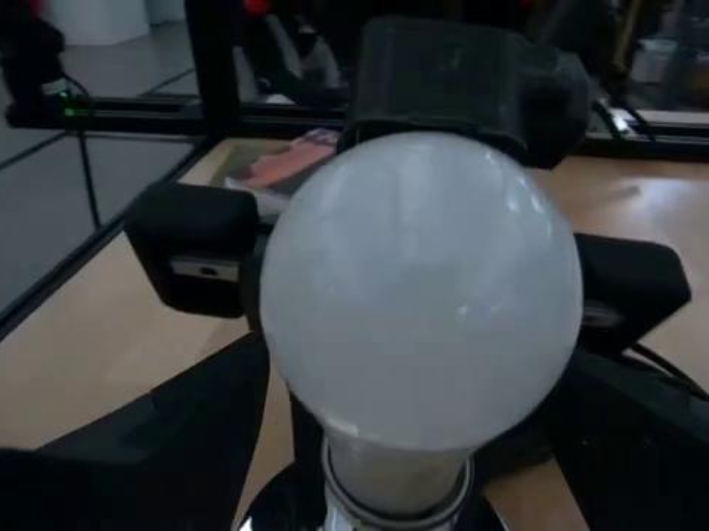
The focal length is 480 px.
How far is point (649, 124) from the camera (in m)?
0.514
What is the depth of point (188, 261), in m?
0.158
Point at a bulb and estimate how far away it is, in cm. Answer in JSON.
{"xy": [423, 280], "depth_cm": 6.7}
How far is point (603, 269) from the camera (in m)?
0.153
